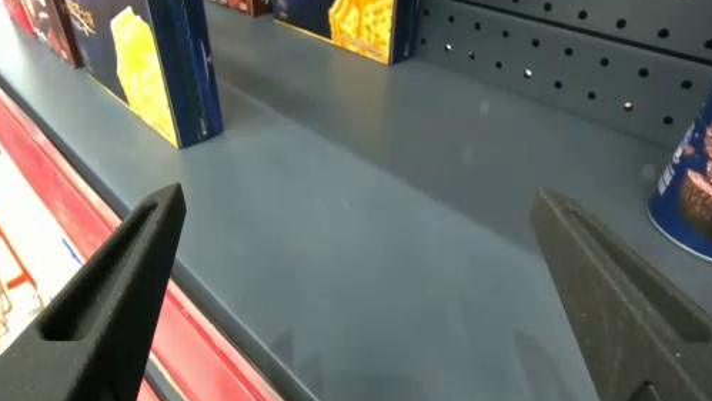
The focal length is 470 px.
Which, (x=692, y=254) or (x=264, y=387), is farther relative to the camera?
(x=692, y=254)

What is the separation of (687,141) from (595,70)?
0.131 metres

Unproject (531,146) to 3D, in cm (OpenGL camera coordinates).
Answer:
(11.9, 3.7, -33.0)

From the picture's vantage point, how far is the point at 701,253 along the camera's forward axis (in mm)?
263

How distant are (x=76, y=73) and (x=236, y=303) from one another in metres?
0.299

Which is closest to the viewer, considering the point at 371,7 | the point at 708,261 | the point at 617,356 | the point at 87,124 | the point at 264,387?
the point at 617,356

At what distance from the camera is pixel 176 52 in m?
0.279

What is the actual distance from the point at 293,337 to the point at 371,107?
208 millimetres

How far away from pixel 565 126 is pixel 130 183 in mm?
302

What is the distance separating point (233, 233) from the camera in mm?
253

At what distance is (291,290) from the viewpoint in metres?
0.227

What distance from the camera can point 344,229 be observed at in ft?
0.860

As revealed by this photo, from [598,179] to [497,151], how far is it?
0.064 metres

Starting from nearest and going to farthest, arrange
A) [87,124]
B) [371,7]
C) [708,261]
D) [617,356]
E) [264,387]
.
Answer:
[617,356] < [264,387] < [708,261] < [87,124] < [371,7]

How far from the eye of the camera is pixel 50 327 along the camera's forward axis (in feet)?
0.254

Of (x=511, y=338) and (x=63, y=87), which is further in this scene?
(x=63, y=87)

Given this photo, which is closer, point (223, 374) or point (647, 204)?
point (223, 374)

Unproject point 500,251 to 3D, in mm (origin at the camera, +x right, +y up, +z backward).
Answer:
(77, -28, -255)

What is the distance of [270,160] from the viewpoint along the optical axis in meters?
0.307

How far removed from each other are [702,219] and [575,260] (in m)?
0.198

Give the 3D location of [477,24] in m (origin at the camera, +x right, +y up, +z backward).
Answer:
(0.105, 0.153, -0.421)

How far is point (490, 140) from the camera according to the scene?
0.332 meters

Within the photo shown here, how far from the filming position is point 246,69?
405 mm
